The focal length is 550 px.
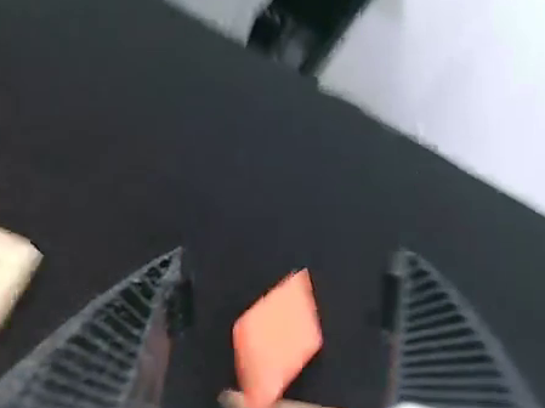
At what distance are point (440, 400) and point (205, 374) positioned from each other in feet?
0.37

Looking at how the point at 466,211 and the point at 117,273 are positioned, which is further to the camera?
the point at 466,211

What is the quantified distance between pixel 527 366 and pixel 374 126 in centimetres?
17.2

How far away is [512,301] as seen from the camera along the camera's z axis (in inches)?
12.20

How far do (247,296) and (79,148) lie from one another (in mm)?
90

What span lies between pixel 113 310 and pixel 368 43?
1106 mm

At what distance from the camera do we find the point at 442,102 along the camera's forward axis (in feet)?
3.12

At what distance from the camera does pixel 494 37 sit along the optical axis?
880 mm

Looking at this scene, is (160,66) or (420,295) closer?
(420,295)

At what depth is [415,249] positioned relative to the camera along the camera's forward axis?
295 mm

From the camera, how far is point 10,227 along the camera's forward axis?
181mm

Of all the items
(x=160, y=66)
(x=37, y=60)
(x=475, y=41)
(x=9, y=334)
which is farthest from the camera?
(x=475, y=41)

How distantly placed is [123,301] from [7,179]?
0.377 feet

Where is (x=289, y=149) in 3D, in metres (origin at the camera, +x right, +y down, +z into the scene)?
(0.009, -0.030, 0.298)

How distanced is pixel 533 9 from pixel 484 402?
896 mm

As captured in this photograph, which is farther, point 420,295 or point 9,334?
point 9,334

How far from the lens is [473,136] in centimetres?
88.7

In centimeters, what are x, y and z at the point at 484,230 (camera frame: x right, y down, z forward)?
(13.4, 1.6, 35.2)

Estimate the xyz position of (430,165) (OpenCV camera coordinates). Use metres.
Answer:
(0.107, -0.026, 0.374)

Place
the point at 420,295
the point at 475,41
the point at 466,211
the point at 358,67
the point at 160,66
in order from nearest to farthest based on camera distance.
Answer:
the point at 420,295 < the point at 160,66 < the point at 466,211 < the point at 475,41 < the point at 358,67

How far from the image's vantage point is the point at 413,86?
1.01m

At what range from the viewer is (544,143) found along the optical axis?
775 mm

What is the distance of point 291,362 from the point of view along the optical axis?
0.19 meters
